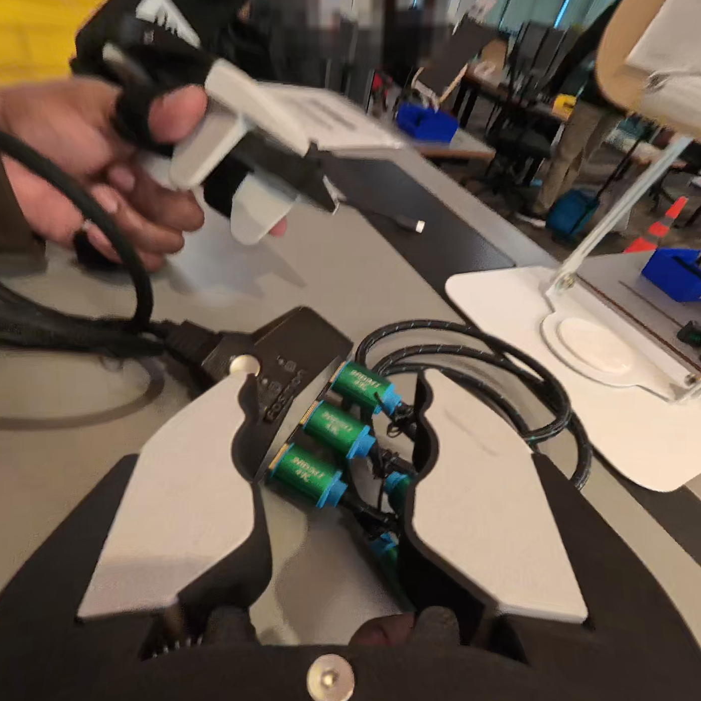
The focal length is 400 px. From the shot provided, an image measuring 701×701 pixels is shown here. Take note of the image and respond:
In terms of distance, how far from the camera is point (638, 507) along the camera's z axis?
0.23m

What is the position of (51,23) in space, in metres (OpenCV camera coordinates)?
(-0.240, -0.256, 0.354)

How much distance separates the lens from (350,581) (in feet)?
0.54

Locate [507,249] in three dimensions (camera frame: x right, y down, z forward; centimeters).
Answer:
(16.8, -10.3, 45.8)

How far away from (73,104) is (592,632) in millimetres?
288

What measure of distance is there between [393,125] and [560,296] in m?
2.40

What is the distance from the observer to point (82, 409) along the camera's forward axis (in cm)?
19.3

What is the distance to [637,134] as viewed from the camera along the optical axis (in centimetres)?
405.4

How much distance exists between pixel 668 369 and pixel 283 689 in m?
0.41

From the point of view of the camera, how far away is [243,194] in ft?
0.90

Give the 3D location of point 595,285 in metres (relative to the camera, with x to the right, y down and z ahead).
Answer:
(0.866, -0.211, 1.503)

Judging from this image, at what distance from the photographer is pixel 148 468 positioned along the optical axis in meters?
0.08

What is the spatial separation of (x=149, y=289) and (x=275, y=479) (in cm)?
10.3

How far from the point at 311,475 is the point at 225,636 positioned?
122 millimetres

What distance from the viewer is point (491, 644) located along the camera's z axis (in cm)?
5.9

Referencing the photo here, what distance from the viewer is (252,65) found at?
200.3 cm

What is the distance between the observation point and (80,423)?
188 millimetres
